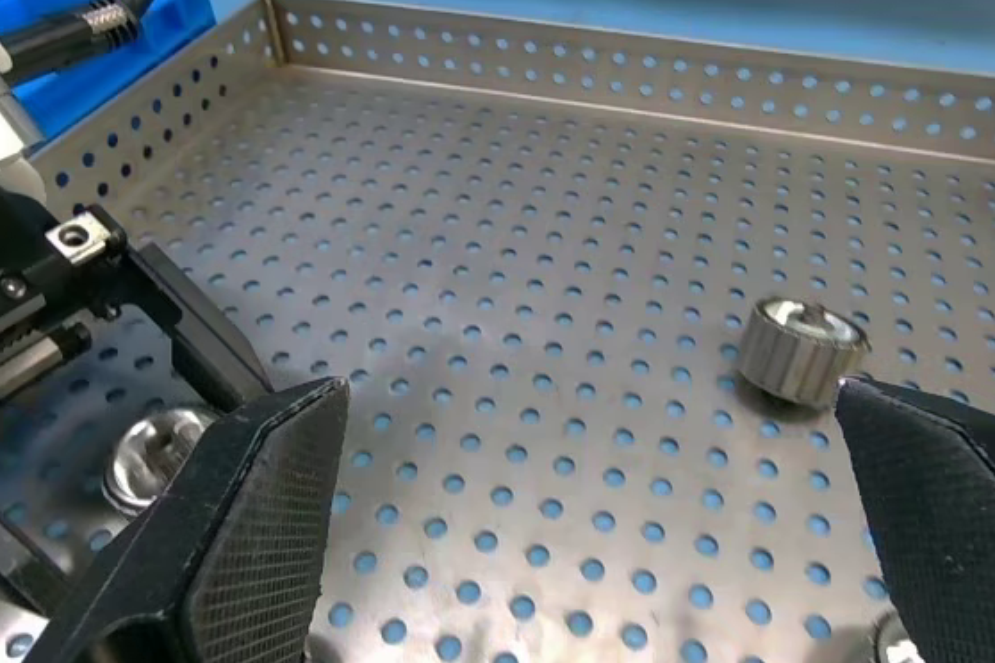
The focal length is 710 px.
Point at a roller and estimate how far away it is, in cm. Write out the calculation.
Position in the image: (799, 346)
Endpoints: (777, 397), (822, 306)
Size in the image = √((822 - 777)² + (397 - 306)²) = 102 px
Actual size ≈ 3.3 cm
Distance from the camera = focal length · actual size / size in the image = 710 · 3.3 / 102 = 23.0 cm
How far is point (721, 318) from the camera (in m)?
0.255
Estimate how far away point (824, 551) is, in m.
0.195
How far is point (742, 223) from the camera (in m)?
0.297
